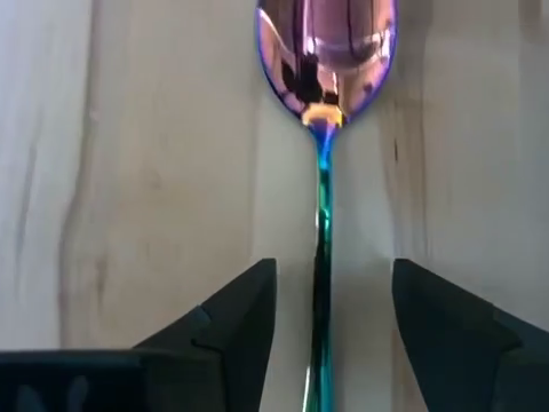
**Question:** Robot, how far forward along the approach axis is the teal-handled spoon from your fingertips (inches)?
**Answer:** 1.1 inches

